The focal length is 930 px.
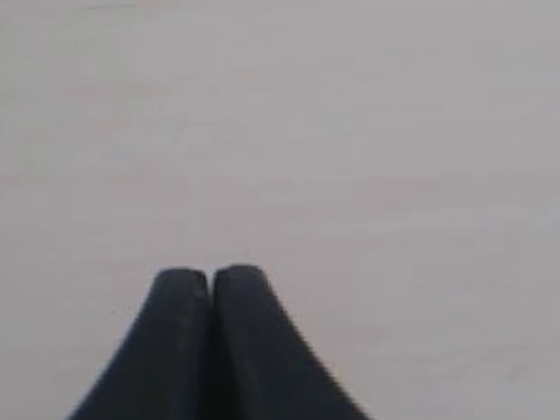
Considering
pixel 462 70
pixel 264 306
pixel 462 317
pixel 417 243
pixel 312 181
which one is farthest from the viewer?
pixel 462 70

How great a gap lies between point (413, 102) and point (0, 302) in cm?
22.4

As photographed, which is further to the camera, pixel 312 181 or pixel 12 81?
pixel 12 81

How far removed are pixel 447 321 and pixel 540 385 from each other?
3.9 centimetres

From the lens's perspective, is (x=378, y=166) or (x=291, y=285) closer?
(x=291, y=285)

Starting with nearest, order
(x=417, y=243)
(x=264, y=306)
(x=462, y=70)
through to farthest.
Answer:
(x=264, y=306)
(x=417, y=243)
(x=462, y=70)

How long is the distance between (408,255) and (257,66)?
0.520 feet

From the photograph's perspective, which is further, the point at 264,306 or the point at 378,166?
the point at 378,166

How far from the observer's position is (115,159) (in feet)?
1.453

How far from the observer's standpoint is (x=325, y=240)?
1.308 ft

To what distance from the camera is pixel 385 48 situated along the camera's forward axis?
1.678 feet

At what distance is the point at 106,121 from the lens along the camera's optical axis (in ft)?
1.532

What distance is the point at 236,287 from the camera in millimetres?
111

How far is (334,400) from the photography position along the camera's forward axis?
0.293 ft

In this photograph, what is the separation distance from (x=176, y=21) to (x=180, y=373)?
47.1 cm

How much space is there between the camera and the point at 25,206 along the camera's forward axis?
0.419 meters

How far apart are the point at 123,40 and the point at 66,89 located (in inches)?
2.18

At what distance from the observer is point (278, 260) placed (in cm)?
39.1

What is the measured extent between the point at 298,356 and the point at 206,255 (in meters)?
0.299

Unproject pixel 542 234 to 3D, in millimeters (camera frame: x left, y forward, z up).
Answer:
(-107, 401, -9)

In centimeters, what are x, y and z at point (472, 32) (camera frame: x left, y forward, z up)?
(-10.7, 52.1, 9.9)

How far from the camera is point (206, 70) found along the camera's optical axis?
19.69 inches

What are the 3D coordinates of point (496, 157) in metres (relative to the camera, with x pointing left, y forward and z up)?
(-0.099, 0.438, 0.025)
